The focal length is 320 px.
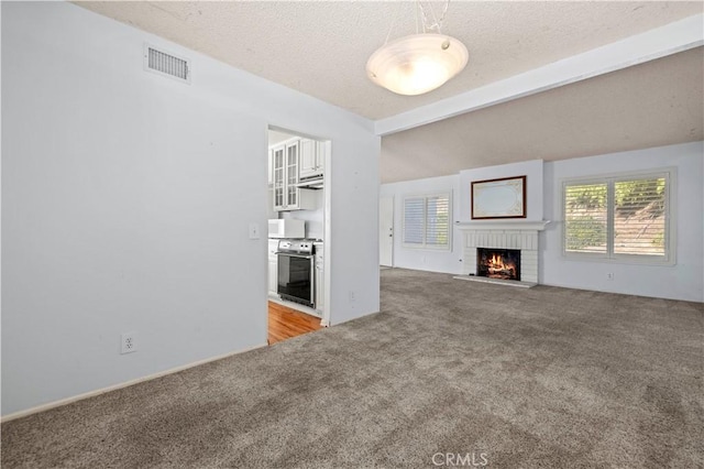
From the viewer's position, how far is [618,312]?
4148 millimetres

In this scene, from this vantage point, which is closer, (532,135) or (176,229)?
(176,229)

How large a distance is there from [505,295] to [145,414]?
4943mm

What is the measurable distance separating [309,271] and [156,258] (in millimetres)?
1985

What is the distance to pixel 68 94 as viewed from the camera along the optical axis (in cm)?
196

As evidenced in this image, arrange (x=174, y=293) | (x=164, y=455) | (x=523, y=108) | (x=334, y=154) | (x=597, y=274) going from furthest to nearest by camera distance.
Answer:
1. (x=597, y=274)
2. (x=523, y=108)
3. (x=334, y=154)
4. (x=174, y=293)
5. (x=164, y=455)

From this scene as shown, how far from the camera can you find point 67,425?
5.72 ft

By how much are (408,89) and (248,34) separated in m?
1.38

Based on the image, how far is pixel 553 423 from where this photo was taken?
5.84ft

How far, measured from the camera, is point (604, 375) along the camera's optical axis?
7.72ft

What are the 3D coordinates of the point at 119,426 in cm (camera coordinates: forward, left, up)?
(174, 126, -104)

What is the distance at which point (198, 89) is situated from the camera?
2.50 metres

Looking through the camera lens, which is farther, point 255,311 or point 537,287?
point 537,287

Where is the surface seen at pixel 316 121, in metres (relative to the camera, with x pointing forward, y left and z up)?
(3.33, 0.37, 1.17)

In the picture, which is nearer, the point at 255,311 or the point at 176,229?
the point at 176,229

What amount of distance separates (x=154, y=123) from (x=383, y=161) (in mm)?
5383

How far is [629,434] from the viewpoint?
5.53 ft

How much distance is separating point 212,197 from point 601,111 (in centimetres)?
486

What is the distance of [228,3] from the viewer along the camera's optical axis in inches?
76.1

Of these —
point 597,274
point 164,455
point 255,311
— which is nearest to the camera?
point 164,455

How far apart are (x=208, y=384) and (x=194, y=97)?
2.12 m

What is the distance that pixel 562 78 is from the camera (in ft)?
8.64

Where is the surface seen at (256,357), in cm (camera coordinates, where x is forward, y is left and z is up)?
(268, 80, -103)
